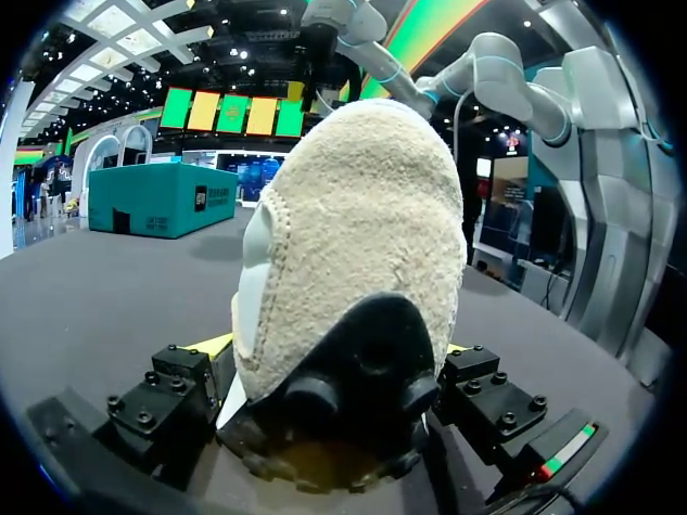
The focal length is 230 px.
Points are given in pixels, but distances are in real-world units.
Pixel [165, 227] and pixel [287, 124] sit about 643.3 cm from each other.
Comparing pixel [289, 133] with pixel [475, 368], the nearer to the camera is pixel [475, 368].
The range from the camera to pixel [468, 351] is 8.3 cm.
Between pixel [186, 224] and pixel [287, 124], the one lying at greater depth is pixel [287, 124].
In camera coordinates, pixel [198, 137] has a depth of 456.3 cm.
A string stretched from pixel [186, 224] to pixel [289, 133] would measure 634.1 cm.
